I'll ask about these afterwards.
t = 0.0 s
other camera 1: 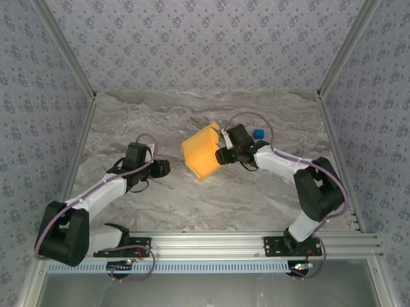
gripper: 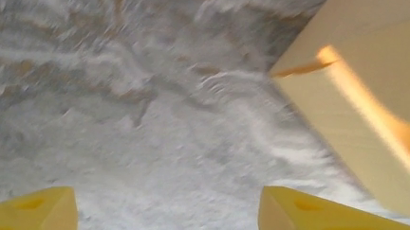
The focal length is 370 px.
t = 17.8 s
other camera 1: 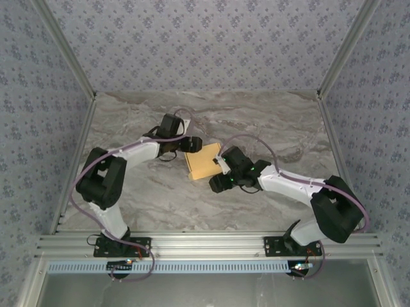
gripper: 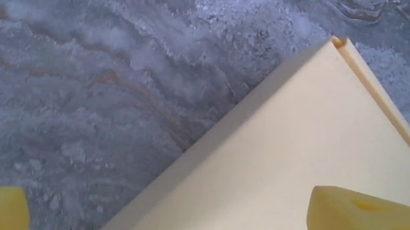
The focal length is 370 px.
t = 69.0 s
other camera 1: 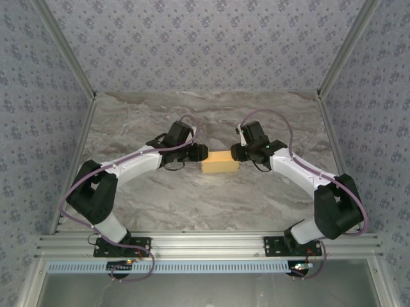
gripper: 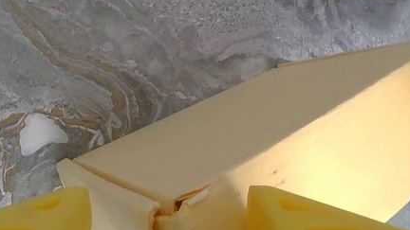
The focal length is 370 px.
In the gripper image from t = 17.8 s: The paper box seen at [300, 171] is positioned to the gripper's right.
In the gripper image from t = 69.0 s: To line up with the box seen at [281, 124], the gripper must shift right.
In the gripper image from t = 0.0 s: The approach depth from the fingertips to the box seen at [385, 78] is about 2.0in.
